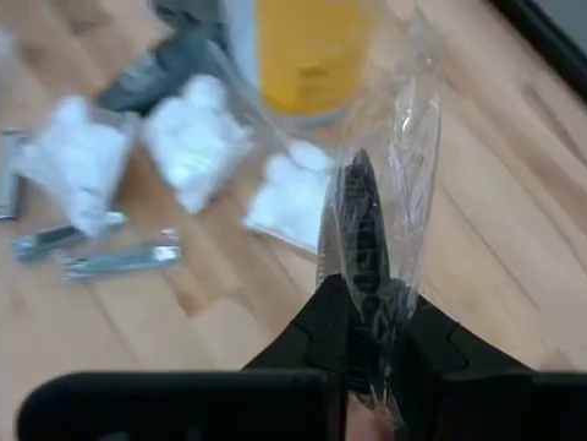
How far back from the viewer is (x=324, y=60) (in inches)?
10.24

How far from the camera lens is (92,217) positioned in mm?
288

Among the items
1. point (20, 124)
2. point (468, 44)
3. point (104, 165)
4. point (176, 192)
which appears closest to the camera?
point (104, 165)

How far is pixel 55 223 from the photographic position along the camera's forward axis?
31.6cm

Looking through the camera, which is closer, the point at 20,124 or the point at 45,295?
the point at 45,295

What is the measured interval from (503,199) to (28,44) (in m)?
0.430

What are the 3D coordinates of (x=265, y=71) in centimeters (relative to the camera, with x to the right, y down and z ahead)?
(-1.9, -10.3, 27.8)

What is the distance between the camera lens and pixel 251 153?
0.335 m

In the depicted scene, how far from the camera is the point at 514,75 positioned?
36.4 cm

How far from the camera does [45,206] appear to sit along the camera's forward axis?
32.0 centimetres

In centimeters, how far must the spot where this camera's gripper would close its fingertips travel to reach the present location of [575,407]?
7.5

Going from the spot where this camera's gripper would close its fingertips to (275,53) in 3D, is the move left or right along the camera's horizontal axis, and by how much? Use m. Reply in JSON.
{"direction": "left", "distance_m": 0.031}

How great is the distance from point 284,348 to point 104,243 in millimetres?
285

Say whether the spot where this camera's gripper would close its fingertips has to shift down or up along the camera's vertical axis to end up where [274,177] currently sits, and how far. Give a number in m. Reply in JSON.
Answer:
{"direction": "up", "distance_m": 0.051}

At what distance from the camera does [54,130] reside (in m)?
0.311

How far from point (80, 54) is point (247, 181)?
18.7 centimetres

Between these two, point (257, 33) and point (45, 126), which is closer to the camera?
point (257, 33)

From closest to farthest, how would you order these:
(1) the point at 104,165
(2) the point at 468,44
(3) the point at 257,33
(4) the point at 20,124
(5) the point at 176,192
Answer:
1. (3) the point at 257,33
2. (1) the point at 104,165
3. (5) the point at 176,192
4. (4) the point at 20,124
5. (2) the point at 468,44

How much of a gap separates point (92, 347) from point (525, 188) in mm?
369

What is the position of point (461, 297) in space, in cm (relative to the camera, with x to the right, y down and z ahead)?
(13.4, 6.1, 30.6)

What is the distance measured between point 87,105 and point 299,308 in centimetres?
22.9

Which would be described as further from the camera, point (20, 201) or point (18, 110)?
point (18, 110)

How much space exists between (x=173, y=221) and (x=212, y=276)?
0.054 m

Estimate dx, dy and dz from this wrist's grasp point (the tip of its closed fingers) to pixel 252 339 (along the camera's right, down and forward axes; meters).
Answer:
(-0.049, 0.069, 0.188)

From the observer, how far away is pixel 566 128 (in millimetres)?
350

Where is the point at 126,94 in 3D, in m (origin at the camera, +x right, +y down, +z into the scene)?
(-0.130, -0.098, 0.322)

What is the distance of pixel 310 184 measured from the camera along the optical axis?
0.295m
